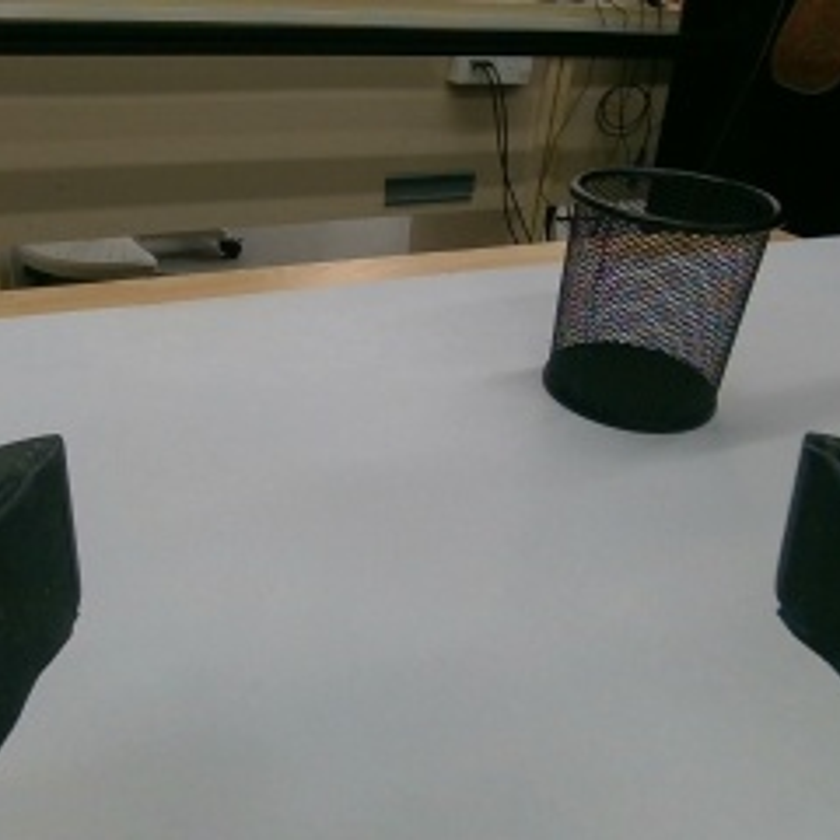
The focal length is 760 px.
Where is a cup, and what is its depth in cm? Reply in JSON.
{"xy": [670, 229], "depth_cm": 30.0}
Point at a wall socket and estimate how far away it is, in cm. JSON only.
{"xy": [516, 75], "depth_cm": 153.1}
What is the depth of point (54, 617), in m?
0.09
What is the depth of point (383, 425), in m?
0.34
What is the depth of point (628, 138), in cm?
169.1
